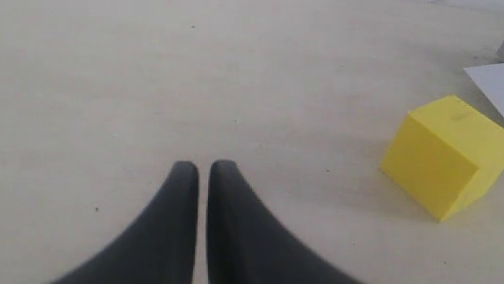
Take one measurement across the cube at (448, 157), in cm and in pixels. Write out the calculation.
Real span ≈ 8.3 cm
Edges: (400, 123), (490, 187)
Span in the image = √((490 - 400)² + (187 - 123)²) = 110 px
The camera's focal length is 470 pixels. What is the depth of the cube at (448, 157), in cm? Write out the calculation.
Depth = focal length · real span / span in the image = 470 · 8.3 / 110 = 35.5 cm
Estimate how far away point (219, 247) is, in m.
0.088
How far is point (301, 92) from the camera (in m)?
0.461
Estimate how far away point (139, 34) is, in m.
0.507
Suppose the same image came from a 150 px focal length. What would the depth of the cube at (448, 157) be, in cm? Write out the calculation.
Depth = focal length · real span / span in the image = 150 · 8.3 / 110 = 11.3 cm
